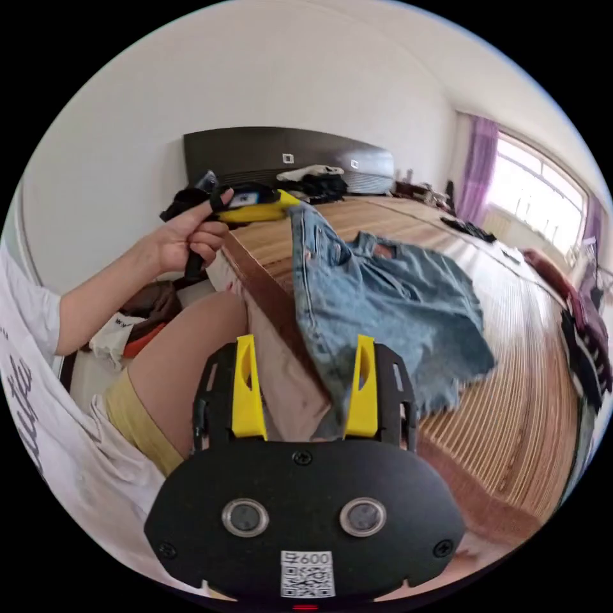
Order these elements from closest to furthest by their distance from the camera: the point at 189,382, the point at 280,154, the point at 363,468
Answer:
1. the point at 363,468
2. the point at 189,382
3. the point at 280,154

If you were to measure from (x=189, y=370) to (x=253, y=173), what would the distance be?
57.95 inches

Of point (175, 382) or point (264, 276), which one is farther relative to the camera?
point (264, 276)

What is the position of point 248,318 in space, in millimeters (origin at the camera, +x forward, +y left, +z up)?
(347, 116, -7)

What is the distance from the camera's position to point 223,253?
52.7cm

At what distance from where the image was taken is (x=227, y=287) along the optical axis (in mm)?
468

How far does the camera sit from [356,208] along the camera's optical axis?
3.316 feet

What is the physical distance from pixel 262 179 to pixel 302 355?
147.9 centimetres

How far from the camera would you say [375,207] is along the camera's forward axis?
1067 millimetres

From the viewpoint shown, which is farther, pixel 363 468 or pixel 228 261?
pixel 228 261

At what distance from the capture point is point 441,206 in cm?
209.8

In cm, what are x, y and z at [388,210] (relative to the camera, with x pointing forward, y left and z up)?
(104.6, -56.6, 72.2)

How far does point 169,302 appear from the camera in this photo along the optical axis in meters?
1.062

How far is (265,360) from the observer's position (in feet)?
0.976

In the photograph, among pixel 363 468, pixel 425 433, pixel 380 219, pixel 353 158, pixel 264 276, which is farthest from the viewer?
pixel 353 158

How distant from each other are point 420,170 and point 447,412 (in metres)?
3.723

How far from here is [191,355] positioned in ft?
0.805

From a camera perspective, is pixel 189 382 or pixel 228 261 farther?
pixel 228 261

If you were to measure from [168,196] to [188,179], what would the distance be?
187 mm

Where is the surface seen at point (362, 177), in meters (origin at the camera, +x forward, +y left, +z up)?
(1.634, -0.632, 1.552)

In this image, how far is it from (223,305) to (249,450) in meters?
0.305

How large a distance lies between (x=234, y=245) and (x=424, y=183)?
3320 mm

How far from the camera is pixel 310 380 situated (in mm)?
245
